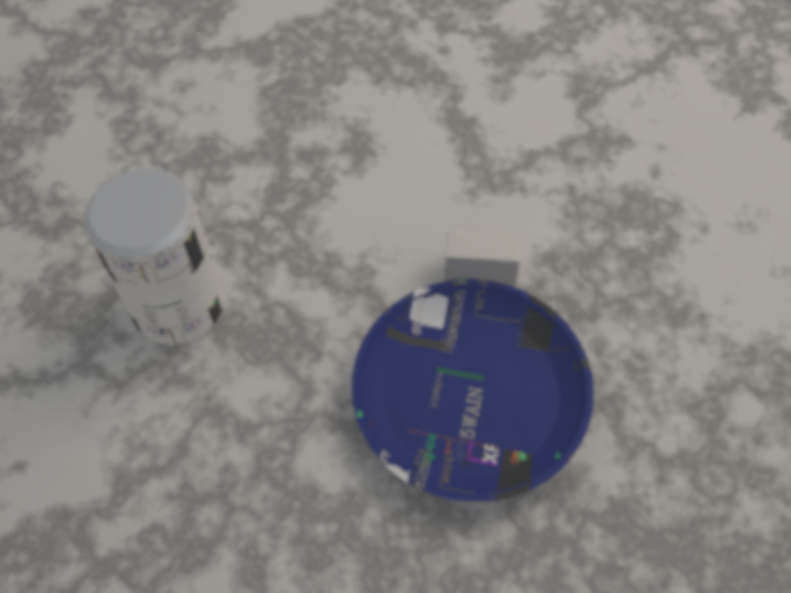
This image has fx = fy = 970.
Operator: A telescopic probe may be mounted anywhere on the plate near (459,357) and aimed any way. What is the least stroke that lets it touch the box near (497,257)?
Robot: roughly 0.5 cm
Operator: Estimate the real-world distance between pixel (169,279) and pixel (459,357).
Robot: roughly 20.1 cm
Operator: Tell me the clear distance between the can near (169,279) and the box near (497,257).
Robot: roughly 15.6 cm
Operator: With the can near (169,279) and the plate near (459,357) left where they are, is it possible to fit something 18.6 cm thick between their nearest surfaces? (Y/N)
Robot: N
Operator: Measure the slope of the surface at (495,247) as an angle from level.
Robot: roughly 0°
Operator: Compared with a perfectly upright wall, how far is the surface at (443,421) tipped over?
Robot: roughly 90°
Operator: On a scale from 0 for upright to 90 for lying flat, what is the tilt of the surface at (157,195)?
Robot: roughly 90°
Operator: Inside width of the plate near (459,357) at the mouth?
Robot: roughly 15.1 cm
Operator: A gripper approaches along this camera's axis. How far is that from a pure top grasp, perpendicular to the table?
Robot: roughly 30°
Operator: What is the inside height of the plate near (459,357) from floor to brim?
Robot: roughly 1.4 cm
